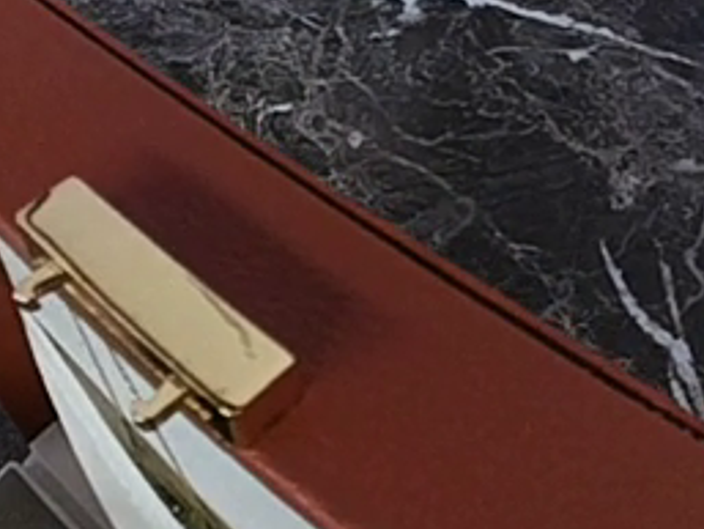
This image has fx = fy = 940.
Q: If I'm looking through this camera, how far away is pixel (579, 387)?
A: 9.1 cm.
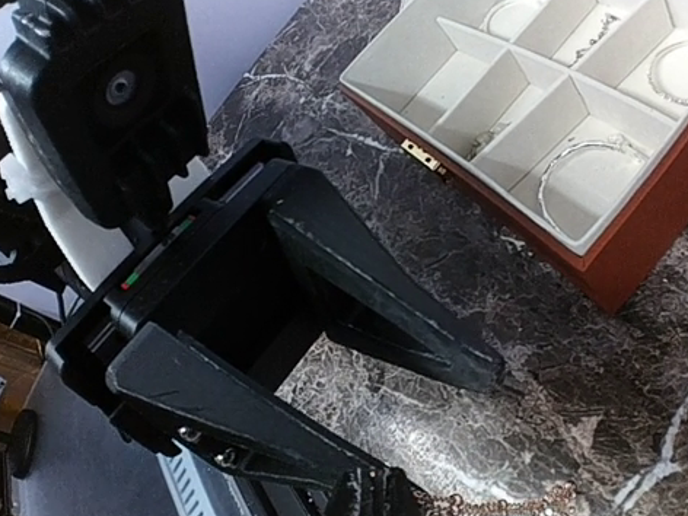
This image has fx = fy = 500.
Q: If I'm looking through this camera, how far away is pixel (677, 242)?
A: 19.8 cm.
